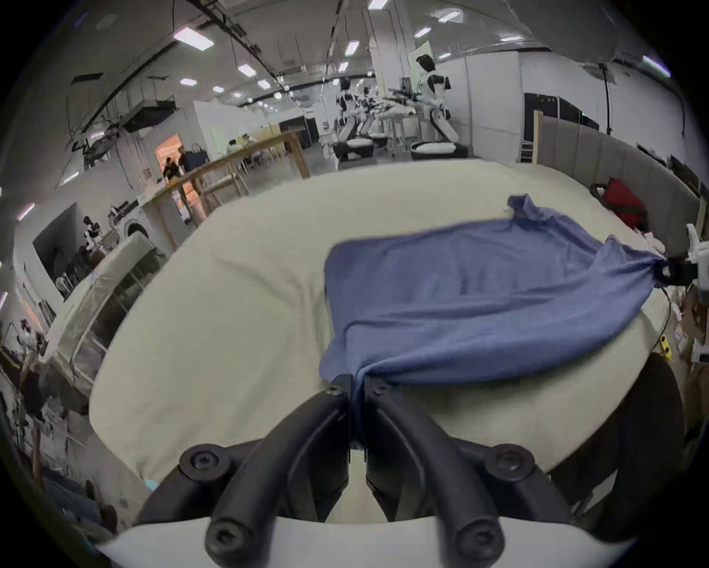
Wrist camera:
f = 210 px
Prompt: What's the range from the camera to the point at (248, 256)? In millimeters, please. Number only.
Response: 453

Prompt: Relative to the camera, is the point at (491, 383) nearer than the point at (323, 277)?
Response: Yep

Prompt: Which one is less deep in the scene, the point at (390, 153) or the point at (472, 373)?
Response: point at (472, 373)

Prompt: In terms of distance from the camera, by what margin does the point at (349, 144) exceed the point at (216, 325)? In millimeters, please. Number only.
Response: 2747

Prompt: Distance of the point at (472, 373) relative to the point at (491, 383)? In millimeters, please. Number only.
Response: 42

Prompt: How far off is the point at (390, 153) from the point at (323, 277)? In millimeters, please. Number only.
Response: 3951

